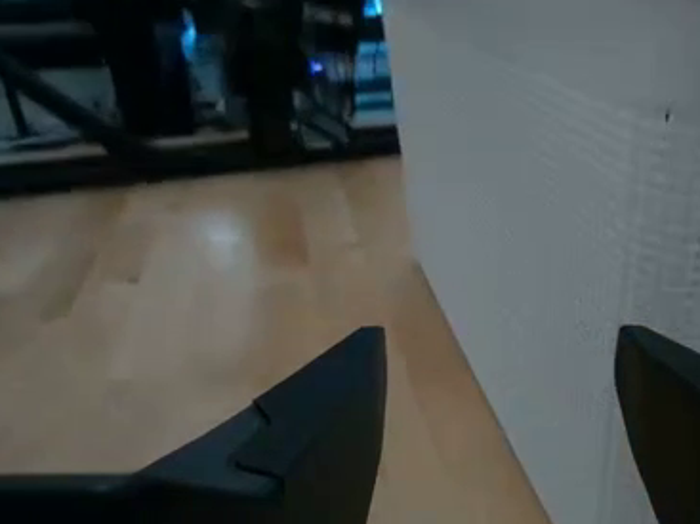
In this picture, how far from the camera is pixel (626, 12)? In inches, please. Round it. 5 inches
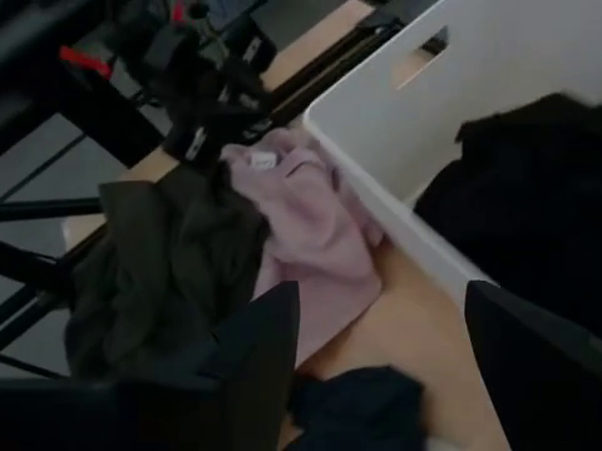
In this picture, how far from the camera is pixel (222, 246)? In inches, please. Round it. 21 inches
